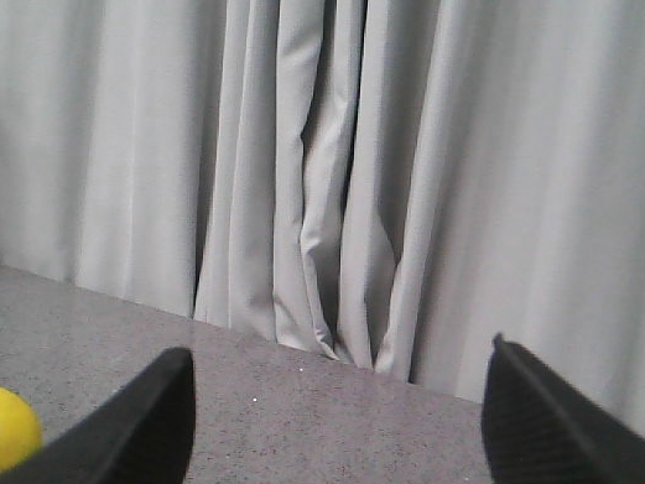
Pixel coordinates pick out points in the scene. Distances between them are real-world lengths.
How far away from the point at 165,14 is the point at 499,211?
45.0 centimetres

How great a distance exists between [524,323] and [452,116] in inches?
9.05

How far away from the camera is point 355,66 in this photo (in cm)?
63.9

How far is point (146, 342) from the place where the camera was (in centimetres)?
70.5

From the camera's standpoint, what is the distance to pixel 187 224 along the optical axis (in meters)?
0.776

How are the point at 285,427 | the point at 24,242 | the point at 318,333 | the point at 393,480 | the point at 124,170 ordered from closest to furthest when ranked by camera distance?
the point at 393,480 → the point at 285,427 → the point at 318,333 → the point at 124,170 → the point at 24,242

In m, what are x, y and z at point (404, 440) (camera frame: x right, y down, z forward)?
(0.076, 0.183, 0.568)

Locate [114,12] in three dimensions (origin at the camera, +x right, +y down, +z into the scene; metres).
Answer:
(-0.266, -0.294, 0.786)

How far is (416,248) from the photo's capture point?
651 millimetres

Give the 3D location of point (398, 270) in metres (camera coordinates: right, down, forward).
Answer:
(0.085, 0.032, 0.676)

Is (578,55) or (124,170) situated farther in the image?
(124,170)

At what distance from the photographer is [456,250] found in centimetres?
67.0

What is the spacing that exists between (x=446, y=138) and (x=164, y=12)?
36.7 centimetres

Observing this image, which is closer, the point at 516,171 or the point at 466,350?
the point at 516,171

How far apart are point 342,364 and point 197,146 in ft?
1.057

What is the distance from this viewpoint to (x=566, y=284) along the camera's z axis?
23.77 inches

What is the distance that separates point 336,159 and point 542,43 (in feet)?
0.787

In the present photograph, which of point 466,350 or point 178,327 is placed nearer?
point 466,350

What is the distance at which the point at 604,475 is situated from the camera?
0.239ft

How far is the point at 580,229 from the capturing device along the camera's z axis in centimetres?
59.0

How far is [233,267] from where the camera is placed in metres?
0.738

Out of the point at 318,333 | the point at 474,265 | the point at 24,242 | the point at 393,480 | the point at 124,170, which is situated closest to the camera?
the point at 393,480

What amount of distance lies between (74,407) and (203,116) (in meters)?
0.373
